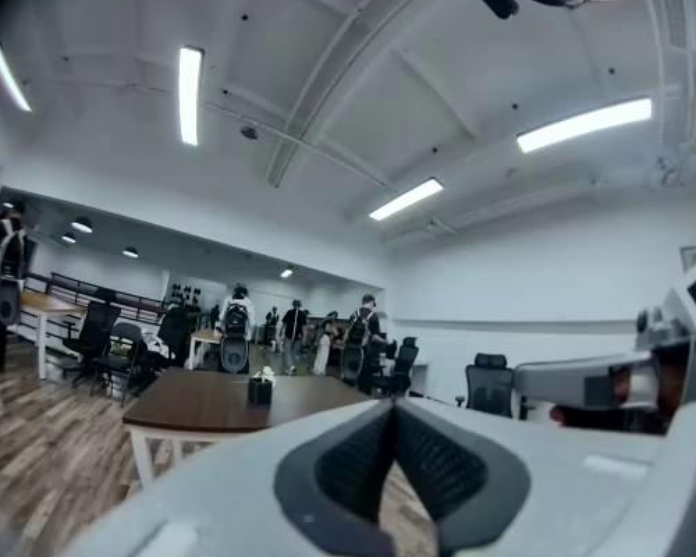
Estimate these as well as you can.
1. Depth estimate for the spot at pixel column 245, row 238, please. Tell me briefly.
324 cm.
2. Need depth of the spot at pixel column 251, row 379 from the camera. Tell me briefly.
Somewhere near 94 cm.
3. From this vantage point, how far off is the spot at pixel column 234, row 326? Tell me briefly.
It's roughly 260 cm from the lens.
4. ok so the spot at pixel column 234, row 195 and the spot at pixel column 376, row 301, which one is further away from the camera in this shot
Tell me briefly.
The spot at pixel column 376, row 301 is further.
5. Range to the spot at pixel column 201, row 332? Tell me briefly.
296 cm or so.
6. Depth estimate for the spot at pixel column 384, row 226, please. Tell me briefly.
The depth is 432 cm.
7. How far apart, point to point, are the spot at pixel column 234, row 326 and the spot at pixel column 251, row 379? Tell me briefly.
194 cm or so.
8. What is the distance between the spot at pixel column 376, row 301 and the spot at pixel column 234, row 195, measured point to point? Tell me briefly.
About 344 cm, straight-line.
